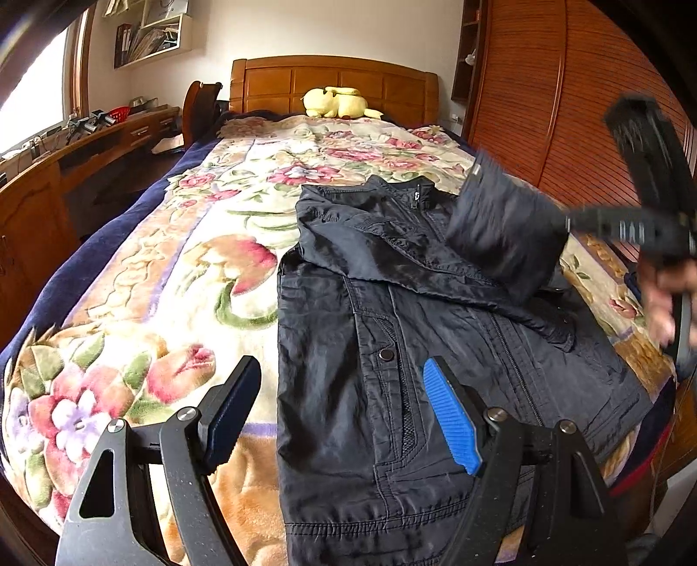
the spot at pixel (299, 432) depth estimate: 18.2cm
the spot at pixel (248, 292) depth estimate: 32.4cm
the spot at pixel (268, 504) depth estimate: 13.4cm
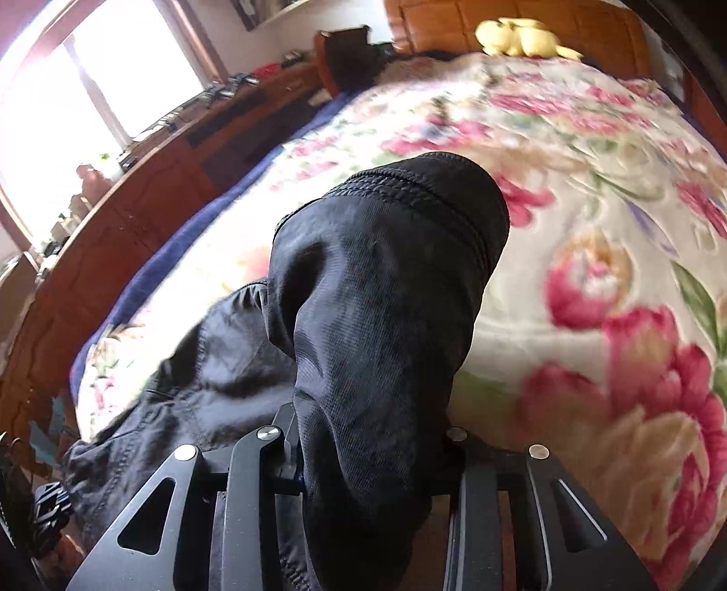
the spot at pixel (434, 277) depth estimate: 8.3cm
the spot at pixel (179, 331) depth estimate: 31.3cm
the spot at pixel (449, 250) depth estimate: 8.6cm
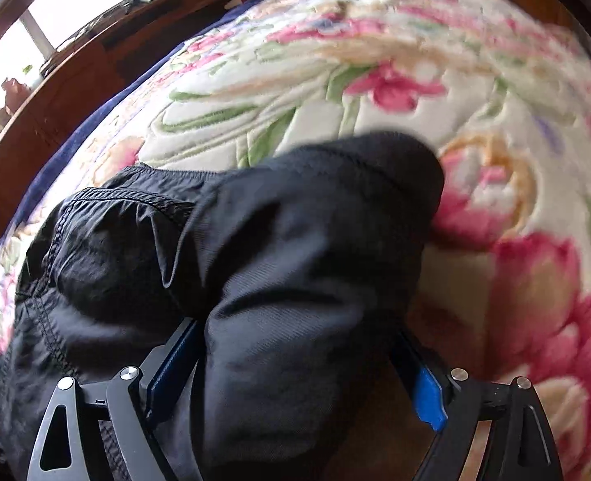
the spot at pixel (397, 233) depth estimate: 8.4cm
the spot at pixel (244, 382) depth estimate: 7.1cm
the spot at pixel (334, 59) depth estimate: 21.3cm
